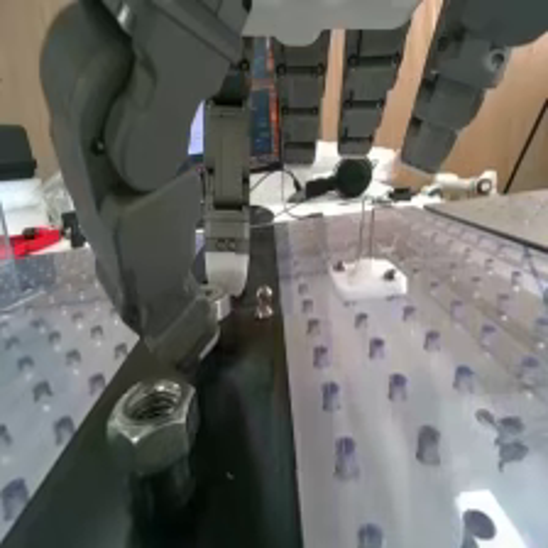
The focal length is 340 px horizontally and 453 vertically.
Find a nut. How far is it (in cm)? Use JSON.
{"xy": [152, 426], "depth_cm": 7.4}
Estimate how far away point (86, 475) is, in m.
0.087
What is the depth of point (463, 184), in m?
2.404
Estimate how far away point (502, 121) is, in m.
2.527
